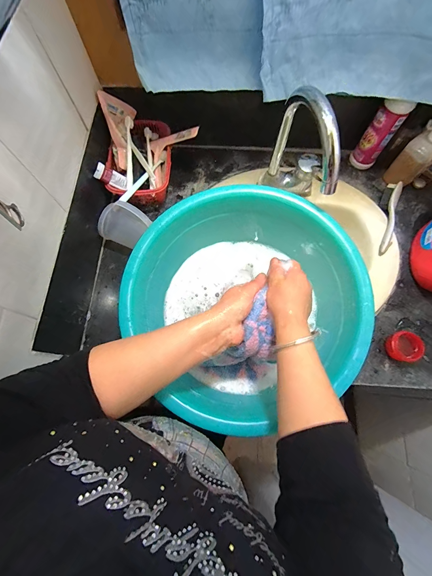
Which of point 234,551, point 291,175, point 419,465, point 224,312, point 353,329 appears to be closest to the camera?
point 234,551

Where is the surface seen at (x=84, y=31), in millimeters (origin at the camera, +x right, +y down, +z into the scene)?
(-251, -488, 501)

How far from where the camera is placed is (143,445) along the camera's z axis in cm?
22.8

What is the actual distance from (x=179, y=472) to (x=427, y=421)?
894 mm

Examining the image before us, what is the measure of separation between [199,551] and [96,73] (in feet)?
2.551

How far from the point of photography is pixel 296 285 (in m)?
0.381

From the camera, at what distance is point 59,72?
0.443m

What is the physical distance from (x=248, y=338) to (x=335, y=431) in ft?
0.497

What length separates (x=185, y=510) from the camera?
19.8 cm

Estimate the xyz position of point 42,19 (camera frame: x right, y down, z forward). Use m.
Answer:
(-0.267, -0.412, 0.404)

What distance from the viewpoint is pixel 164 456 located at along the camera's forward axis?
23.7 cm

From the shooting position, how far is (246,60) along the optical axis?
1.605ft

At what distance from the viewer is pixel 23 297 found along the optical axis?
1.248ft

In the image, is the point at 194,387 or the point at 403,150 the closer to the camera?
the point at 194,387

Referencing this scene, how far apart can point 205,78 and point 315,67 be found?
20.9 cm

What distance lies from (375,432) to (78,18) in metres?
1.458

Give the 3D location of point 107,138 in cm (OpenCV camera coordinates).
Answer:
(-24.8, -34.2, 60.0)

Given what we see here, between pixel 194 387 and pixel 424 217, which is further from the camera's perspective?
pixel 424 217

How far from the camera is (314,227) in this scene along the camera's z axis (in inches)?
17.54

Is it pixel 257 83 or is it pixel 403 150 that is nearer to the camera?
pixel 257 83

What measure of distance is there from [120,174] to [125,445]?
0.561m

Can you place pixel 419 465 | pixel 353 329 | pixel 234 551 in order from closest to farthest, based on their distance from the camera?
1. pixel 234 551
2. pixel 353 329
3. pixel 419 465

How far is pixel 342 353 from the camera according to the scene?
1.320 ft
